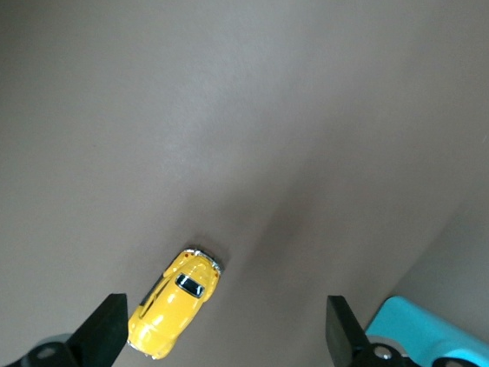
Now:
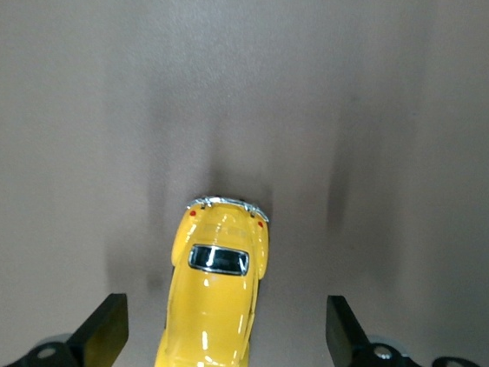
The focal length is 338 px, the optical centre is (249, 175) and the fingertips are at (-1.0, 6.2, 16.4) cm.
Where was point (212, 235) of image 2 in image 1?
[190, 270]
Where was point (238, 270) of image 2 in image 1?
[195, 294]
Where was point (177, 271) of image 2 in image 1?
[166, 282]
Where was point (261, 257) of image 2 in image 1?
[209, 292]
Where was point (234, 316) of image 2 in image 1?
[186, 315]
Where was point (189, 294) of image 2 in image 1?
[169, 295]
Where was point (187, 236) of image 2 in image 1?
[178, 265]
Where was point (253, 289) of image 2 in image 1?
[198, 306]
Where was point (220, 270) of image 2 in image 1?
[188, 290]
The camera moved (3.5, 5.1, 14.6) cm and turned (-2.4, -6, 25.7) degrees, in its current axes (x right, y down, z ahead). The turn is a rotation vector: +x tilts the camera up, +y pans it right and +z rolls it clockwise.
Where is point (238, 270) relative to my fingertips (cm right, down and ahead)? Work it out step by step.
Same point in image 1: (195, 294)
Lens distortion: small
Corrected for the turn = (195, 294) rotated by (2.4, 6, -25.7) degrees = (283, 282)
Shift in x = 283 - 238 = 45 px
Pixels from centre = 283 - 249 = 34 px
Depth = (focal length × move right - pixels from centre × move ahead) / shift = (338 × 3.5 - 34 × 14.6) / 45 = (1183 - 496.4) / 45 = 686.6 / 45 = 15.3 cm
Right of the camera = (x - centre x) × depth / focal length = (238 - 249) × 15.3 / 338 = -0.5 cm
Down from the camera = (y - centre y) × depth / focal length = (270 - 175) × 15.3 / 338 = 4.3 cm
From the fingertips = (right, down, depth) - fingertips = (-0.5, 4.3, 15.3) - (-1.0, 6.2, 16.4) = (0.5, -1.9, -1.1) cm
Between the fingers? no
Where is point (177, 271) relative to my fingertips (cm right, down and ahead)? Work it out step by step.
Same point in image 1: (166, 282)
Lens distortion: small
Corrected for the turn = (166, 282) rotated by (2.4, 6, -25.7) degrees = (252, 283)
Shift in x = 252 - 177 = 75 px
Pixels from centre = 252 - 249 = 3 px
Depth = (focal length × move right - pixels from centre × move ahead) / shift = (338 × 3.5 - 3 × 14.6) / 75 = (1183 - 43.8) / 75 = 1139.2 / 75 = 15.2 cm
Right of the camera = (x - centre x) × depth / focal length = (177 - 249) × 15.2 / 338 = -3.2 cm
Down from the camera = (y - centre y) × depth / focal length = (271 - 175) × 15.2 / 338 = 4.3 cm
From the fingertips = (right, down, depth) - fingertips = (-3.2, 4.3, 15.2) - (-1.0, 6.2, 16.4) = (-2.2, -1.9, -1.2) cm
Between the fingers? no
